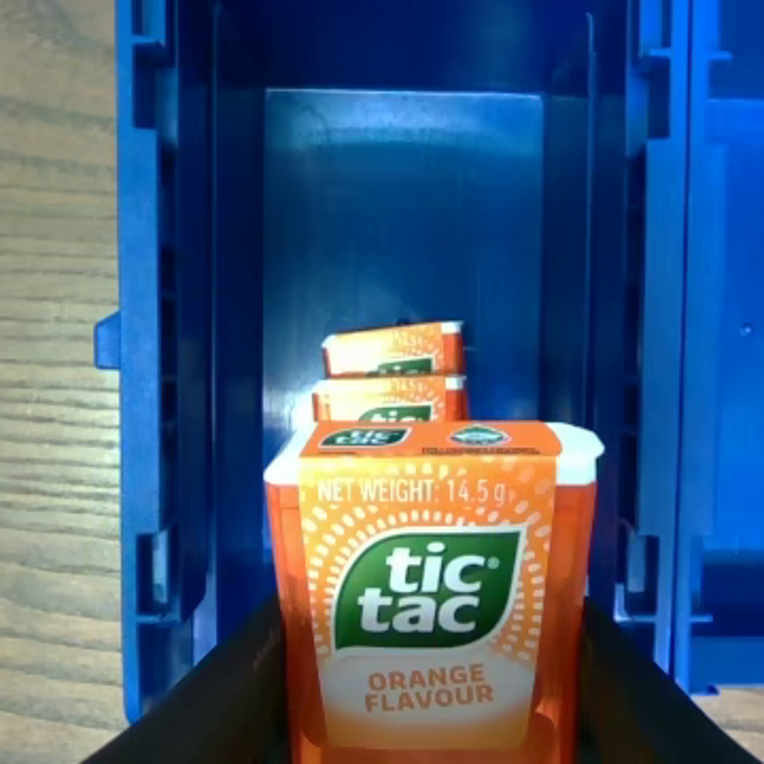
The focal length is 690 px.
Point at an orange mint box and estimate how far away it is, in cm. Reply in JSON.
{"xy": [429, 512], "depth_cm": 7.8}
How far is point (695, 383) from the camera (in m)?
0.120
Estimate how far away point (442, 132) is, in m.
0.198
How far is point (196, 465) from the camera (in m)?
0.139
